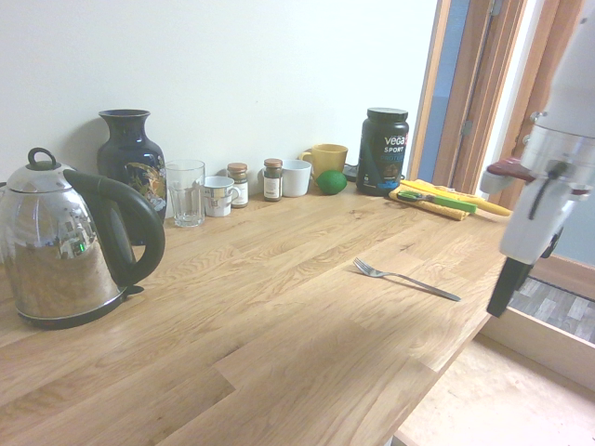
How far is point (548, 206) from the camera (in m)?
0.352
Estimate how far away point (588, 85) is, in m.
0.348
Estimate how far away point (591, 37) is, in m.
0.343
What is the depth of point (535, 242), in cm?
36.2
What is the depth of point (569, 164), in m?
0.374
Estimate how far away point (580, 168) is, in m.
0.371
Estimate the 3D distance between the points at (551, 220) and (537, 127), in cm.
11.3
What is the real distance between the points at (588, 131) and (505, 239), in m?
0.130
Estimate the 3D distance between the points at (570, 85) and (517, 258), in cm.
18.7
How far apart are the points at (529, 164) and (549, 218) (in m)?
0.083
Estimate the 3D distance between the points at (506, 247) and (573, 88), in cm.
16.9
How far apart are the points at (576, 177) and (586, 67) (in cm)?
10.6
